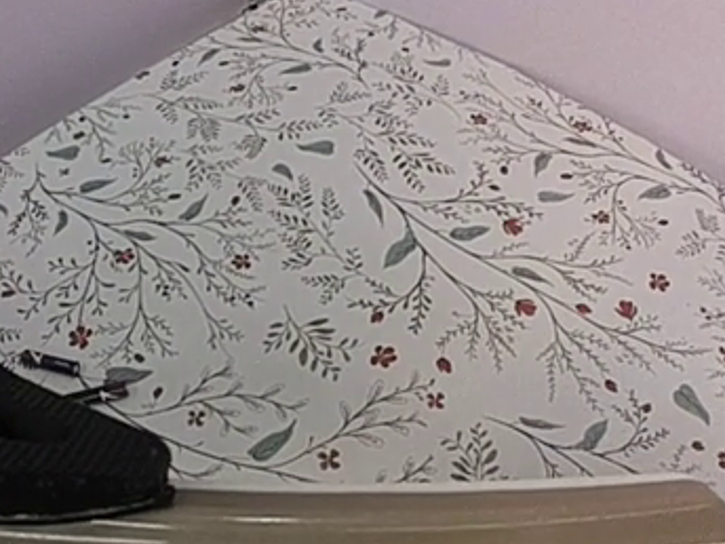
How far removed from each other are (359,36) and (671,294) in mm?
396

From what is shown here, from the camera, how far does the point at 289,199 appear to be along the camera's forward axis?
55.0 centimetres

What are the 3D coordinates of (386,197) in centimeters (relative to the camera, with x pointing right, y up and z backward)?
(1.9, 5.7, -55.1)

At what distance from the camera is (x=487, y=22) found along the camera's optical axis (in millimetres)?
653

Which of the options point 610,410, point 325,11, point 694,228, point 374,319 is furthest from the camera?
point 325,11

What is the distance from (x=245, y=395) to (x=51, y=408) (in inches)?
13.49

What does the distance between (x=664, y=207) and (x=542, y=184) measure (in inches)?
4.03

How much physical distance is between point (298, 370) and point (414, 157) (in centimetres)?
21.8

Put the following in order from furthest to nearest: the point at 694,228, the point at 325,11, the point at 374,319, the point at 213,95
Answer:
the point at 325,11 > the point at 213,95 > the point at 694,228 > the point at 374,319

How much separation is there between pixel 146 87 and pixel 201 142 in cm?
11.0

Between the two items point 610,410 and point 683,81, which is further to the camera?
point 683,81

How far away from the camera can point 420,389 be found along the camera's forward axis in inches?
17.44

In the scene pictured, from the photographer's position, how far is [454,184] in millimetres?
560

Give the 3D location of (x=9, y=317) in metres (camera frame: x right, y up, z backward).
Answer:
(-0.255, -0.033, -0.477)

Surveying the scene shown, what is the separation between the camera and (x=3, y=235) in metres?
0.531

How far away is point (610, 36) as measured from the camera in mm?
572

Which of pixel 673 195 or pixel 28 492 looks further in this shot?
pixel 673 195

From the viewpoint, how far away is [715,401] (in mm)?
434

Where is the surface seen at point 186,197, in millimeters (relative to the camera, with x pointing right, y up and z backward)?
(-138, 60, -554)

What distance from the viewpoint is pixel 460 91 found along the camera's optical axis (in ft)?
2.088

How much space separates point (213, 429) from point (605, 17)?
0.452 m

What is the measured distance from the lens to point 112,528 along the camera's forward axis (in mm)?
90

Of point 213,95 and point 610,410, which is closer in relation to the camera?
point 610,410
